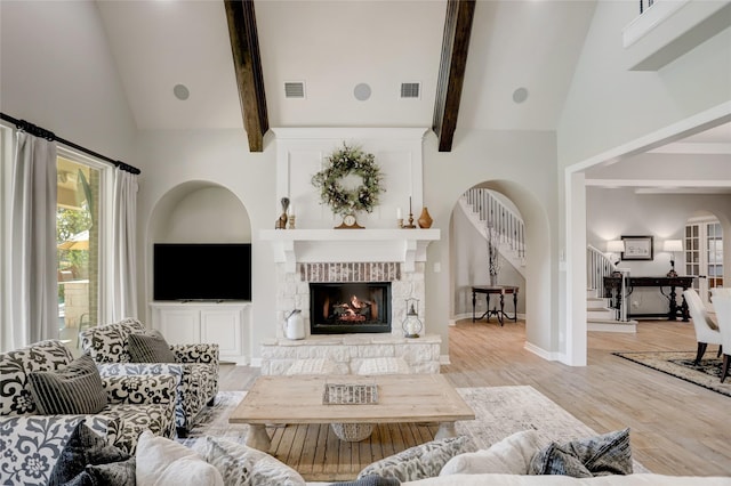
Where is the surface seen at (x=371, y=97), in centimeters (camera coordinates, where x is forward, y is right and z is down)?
(529, 8, -179)

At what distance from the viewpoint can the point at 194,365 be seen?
3.68m

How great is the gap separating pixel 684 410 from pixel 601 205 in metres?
6.07

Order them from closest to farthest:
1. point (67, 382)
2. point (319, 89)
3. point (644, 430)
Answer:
point (67, 382) < point (644, 430) < point (319, 89)

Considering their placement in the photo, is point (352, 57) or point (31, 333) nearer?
point (31, 333)

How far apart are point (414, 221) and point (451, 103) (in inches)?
58.2

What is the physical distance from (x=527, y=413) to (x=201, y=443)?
10.5 ft

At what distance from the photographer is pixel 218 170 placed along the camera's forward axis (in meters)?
5.47

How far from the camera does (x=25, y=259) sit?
132 inches

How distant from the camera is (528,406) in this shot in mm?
3916

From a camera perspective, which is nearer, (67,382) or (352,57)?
(67,382)

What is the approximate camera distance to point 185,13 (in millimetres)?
4523

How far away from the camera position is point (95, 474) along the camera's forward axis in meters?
1.09

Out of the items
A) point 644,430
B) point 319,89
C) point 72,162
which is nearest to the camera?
point 644,430

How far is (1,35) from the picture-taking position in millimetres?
3289

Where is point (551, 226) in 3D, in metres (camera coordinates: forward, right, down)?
(5.70, 2.46, -0.22)

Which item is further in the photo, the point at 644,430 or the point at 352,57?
the point at 352,57

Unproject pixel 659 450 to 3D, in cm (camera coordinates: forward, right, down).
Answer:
(306, 209, 147)

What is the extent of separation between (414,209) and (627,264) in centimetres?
611

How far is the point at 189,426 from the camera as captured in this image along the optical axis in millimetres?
3312

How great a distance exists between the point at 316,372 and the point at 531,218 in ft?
13.0

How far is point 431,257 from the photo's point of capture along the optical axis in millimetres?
5598

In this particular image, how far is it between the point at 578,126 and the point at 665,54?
1.72 m
